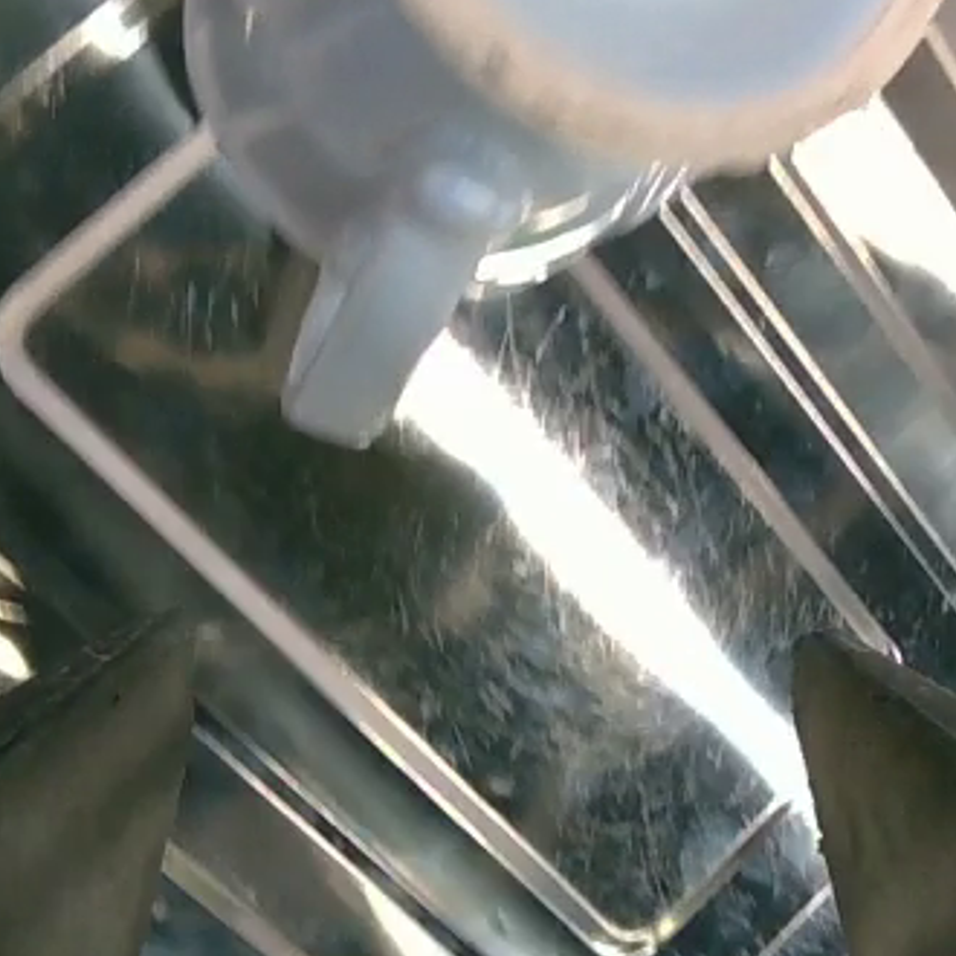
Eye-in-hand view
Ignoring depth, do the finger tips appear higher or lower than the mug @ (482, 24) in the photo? lower
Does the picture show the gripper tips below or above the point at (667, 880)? above
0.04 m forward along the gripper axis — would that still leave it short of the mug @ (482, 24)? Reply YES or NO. NO
